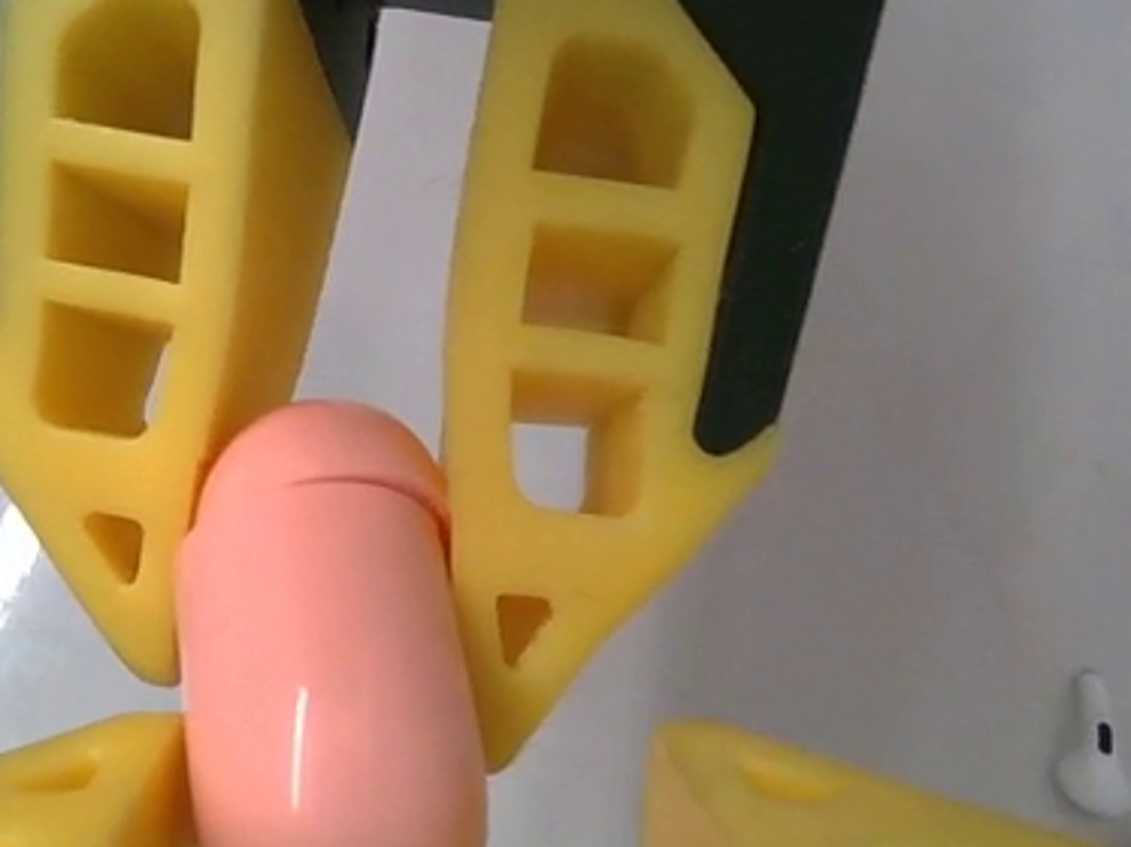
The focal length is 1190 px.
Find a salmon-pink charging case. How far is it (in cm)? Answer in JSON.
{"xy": [328, 688], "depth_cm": 7.5}
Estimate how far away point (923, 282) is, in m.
0.33
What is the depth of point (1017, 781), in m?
0.27
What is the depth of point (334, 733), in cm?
7.3
